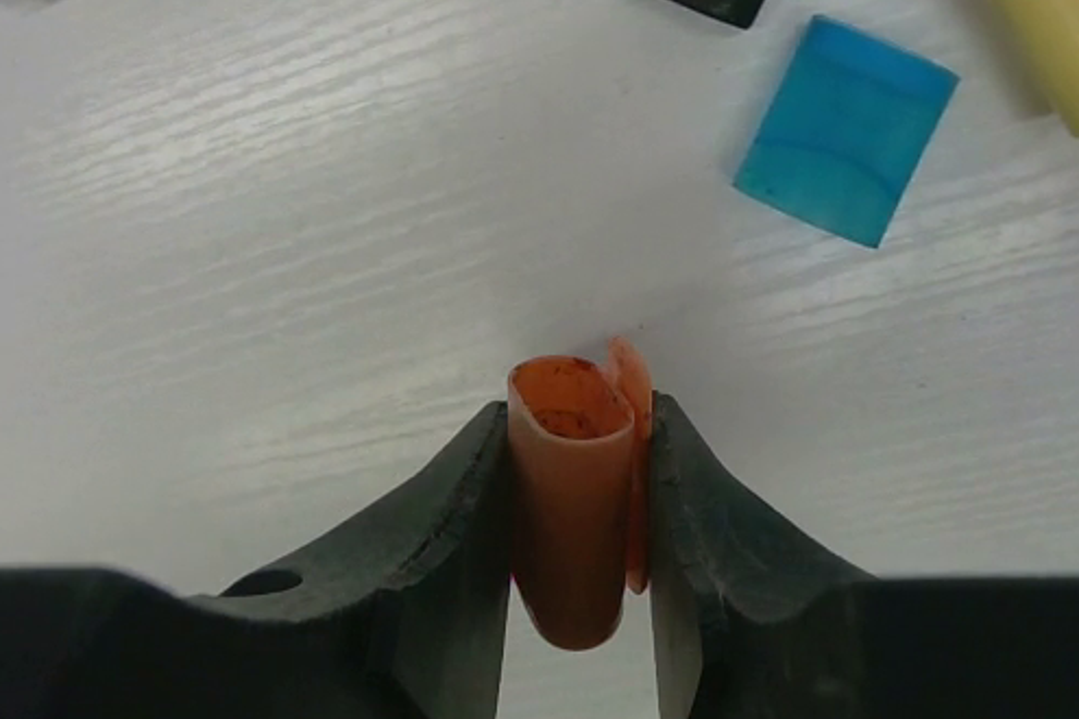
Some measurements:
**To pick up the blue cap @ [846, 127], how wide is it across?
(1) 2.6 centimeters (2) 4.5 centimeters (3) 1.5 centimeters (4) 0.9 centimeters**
1

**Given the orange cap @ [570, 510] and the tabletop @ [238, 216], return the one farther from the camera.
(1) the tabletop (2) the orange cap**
1

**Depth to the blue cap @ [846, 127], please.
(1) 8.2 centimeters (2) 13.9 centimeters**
2

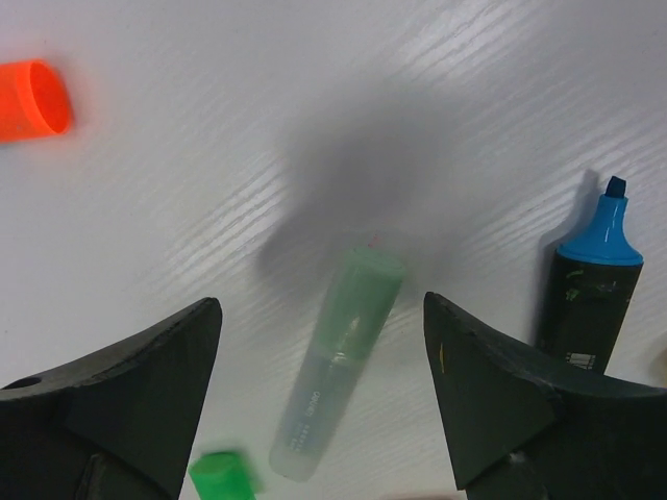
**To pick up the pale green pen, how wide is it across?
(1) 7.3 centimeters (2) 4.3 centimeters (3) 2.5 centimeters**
3

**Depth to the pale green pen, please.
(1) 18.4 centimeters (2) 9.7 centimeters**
1

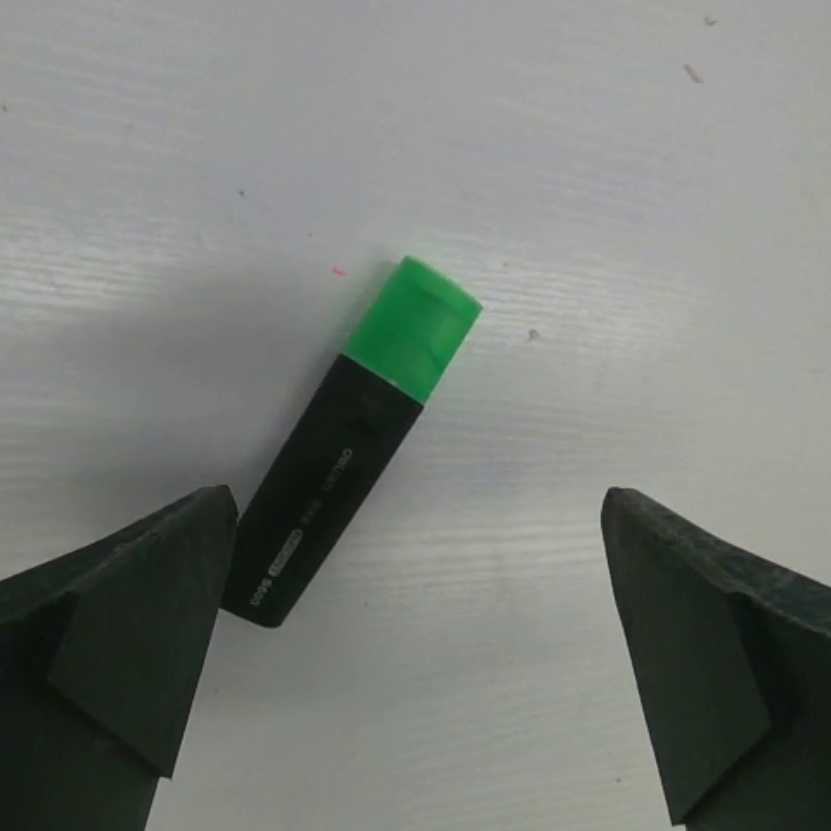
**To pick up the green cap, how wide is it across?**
2.5 centimeters

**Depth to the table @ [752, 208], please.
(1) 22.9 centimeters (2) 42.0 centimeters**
1

